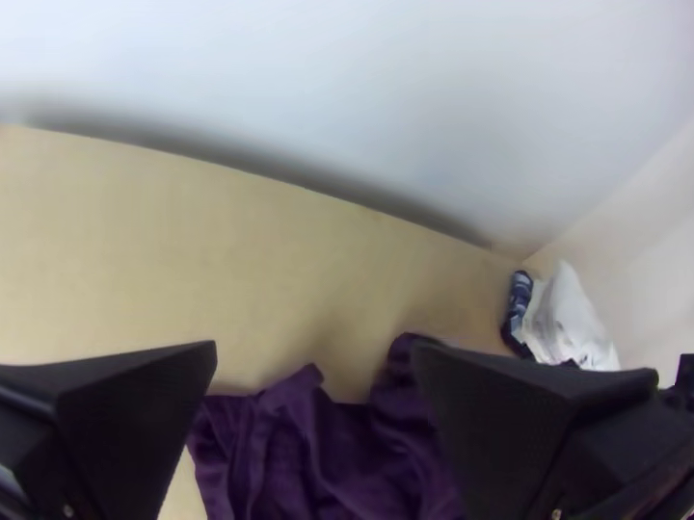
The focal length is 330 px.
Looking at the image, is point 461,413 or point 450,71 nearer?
point 461,413

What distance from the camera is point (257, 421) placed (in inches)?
9.94

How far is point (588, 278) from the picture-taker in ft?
3.200

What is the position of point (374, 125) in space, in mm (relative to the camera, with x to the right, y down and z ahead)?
(54, -244, 571)

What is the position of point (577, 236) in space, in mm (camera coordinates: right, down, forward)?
(847, -89, 999)

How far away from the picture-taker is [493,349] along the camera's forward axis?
51.8cm

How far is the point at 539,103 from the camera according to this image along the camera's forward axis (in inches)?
21.48

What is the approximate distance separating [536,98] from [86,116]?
86.4 centimetres

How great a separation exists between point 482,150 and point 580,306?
0.379 metres

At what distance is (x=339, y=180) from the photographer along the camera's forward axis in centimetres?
68.0

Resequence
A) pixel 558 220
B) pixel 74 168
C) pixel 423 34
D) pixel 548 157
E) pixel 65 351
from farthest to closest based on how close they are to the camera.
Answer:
pixel 558 220
pixel 548 157
pixel 423 34
pixel 74 168
pixel 65 351

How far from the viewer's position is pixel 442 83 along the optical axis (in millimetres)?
506

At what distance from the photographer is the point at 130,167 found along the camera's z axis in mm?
321

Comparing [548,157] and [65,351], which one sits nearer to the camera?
[65,351]

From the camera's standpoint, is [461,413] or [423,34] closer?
[461,413]

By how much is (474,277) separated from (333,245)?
0.313 m

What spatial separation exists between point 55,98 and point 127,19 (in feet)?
0.706

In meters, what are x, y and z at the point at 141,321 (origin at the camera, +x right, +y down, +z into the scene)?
(-0.181, 0.054, 0.251)

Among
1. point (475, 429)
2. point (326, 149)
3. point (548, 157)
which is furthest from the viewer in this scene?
point (548, 157)

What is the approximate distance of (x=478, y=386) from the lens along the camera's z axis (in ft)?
0.236

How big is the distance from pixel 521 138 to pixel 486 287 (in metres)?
0.342

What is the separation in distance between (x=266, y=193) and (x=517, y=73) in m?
0.502

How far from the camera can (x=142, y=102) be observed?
44.2 centimetres
